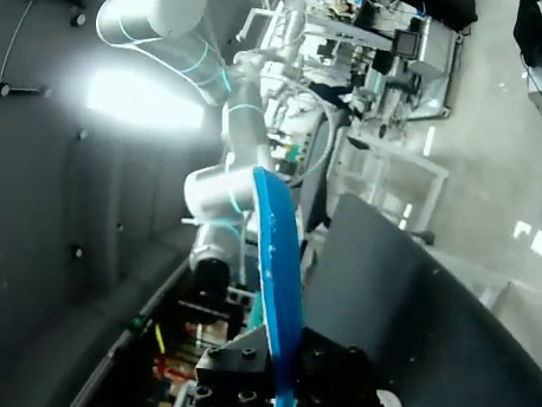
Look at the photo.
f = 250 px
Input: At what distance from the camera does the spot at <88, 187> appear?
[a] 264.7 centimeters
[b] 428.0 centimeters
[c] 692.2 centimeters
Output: [a] 264.7 centimeters
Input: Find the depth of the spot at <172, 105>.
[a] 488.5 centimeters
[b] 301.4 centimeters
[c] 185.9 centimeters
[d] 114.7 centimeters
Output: [b] 301.4 centimeters
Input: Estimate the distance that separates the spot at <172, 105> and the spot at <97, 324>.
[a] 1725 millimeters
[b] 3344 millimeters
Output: [b] 3344 millimeters
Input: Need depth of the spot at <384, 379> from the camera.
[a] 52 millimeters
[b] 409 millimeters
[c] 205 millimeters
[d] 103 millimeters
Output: [c] 205 millimeters
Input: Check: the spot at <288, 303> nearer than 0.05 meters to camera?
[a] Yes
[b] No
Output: [b] No
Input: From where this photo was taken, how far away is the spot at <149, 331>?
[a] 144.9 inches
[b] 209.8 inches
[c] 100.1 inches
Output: [a] 144.9 inches
